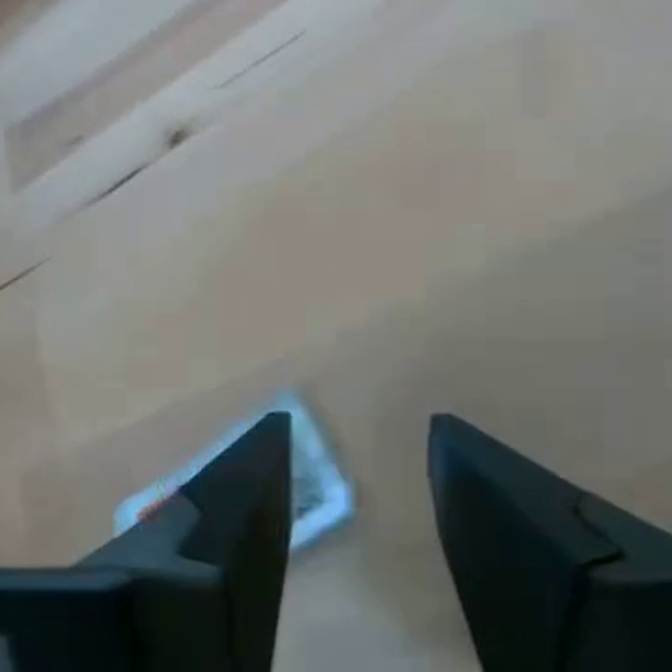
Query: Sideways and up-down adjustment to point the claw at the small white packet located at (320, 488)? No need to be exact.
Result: 8 millimetres left, 19 millimetres down
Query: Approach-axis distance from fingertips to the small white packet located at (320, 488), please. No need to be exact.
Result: 16 millimetres
